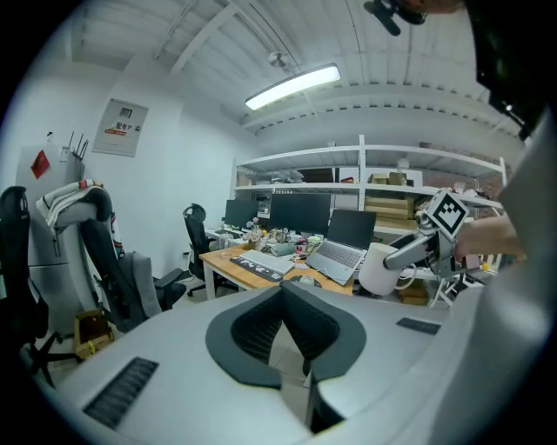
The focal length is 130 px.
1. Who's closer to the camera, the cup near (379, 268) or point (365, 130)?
the cup near (379, 268)
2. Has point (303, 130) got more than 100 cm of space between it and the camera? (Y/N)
Y
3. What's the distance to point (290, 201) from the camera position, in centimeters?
127.4 cm
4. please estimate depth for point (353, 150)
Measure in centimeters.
123.2 cm
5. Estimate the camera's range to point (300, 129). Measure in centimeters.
211.5 cm
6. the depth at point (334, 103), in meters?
1.623 m
